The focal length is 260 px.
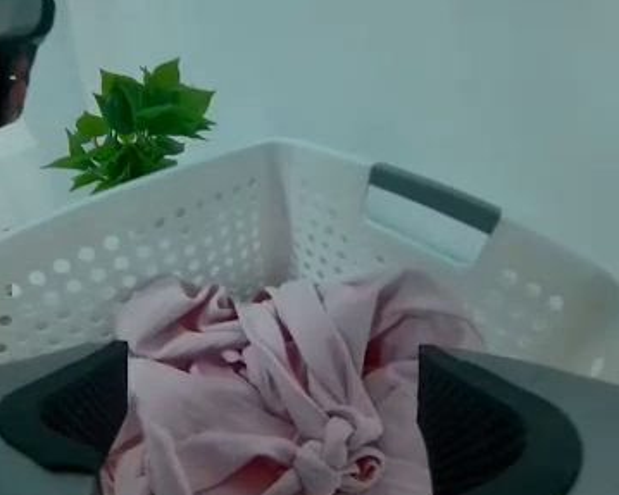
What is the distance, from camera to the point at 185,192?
0.173 meters

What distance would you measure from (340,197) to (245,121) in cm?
52.9

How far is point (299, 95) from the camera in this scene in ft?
1.620

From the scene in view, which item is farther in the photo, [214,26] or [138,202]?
[214,26]

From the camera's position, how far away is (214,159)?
0.181 meters

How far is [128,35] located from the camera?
699mm

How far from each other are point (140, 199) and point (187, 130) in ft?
0.926

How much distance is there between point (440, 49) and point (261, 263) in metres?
0.383

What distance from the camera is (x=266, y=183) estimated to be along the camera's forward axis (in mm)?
225

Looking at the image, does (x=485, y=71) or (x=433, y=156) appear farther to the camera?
(x=433, y=156)

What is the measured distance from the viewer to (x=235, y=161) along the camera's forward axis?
19.4 centimetres

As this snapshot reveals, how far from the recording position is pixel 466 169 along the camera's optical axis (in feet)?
1.215

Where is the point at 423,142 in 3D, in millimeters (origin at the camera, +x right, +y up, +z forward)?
(187, 163, 394)

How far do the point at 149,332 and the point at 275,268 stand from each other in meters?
0.146

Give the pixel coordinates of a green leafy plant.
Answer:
[137,119]

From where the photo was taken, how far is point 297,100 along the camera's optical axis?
503 millimetres

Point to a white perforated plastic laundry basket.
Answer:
[159,252]

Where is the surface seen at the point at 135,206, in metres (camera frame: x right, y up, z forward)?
(-0.116, 0.026, 0.150)

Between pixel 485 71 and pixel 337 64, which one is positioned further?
pixel 337 64
